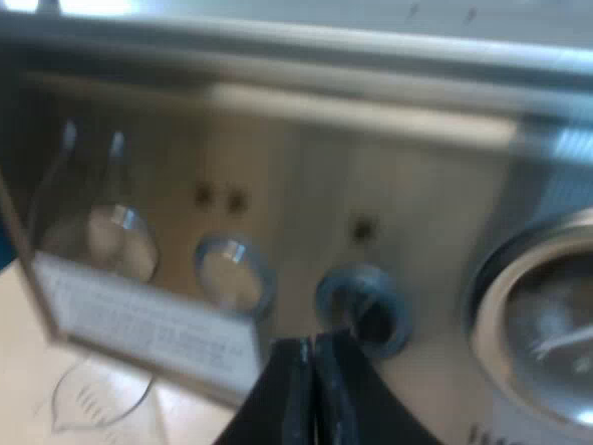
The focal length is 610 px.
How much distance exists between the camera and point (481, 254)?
0.100 metres

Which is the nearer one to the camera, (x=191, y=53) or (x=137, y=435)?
(x=191, y=53)

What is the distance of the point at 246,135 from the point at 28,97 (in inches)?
2.12

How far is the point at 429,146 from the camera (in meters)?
0.094

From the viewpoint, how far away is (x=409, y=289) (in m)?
0.111

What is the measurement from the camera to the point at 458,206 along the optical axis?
0.097 m

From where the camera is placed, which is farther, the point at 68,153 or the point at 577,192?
the point at 68,153

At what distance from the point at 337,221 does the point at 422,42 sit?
35 mm

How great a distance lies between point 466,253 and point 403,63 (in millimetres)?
33

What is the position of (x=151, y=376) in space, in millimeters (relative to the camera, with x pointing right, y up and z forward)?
(-40, -43, 171)

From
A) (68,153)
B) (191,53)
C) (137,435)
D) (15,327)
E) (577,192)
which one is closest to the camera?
(577,192)

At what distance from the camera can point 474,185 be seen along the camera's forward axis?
0.094 meters

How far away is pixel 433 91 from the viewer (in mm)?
90

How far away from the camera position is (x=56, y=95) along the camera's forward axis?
0.128 m

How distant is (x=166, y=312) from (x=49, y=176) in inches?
1.65

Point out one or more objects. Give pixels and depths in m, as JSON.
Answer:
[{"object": "round button", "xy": [365, 299], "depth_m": 0.117}, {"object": "gauge", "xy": [566, 329], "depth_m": 0.104}]

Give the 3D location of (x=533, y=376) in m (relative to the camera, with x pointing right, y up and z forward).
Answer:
(0.043, -0.028, 0.110)

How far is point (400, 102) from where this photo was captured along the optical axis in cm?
9.3
